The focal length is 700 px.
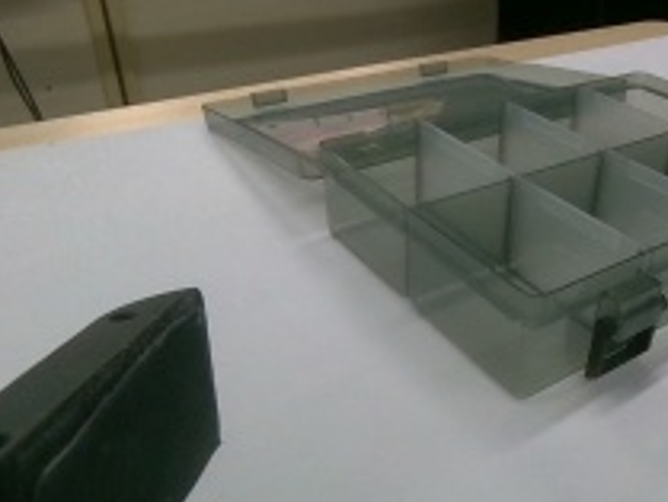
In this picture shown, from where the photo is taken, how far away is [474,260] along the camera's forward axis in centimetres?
20.6

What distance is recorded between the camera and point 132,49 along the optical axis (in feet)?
4.92

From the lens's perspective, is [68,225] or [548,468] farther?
[68,225]

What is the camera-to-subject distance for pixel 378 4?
5.634ft

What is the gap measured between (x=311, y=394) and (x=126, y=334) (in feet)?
0.46

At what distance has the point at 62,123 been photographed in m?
0.48

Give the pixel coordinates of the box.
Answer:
(586,215)

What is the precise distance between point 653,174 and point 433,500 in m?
0.15

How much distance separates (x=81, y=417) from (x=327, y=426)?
0.14 m

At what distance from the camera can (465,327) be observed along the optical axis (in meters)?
0.23

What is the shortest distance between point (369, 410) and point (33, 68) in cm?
138.3

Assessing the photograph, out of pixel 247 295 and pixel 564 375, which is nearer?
pixel 564 375

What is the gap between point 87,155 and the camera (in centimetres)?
37.8

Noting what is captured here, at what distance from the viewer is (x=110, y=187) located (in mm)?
347

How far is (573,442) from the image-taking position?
193 millimetres

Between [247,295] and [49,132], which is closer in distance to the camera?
[247,295]

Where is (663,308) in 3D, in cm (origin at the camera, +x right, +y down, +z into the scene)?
(10.3, 1.8, 20.4)

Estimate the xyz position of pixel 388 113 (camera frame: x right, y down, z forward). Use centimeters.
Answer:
(3.4, -8.2, 41.8)
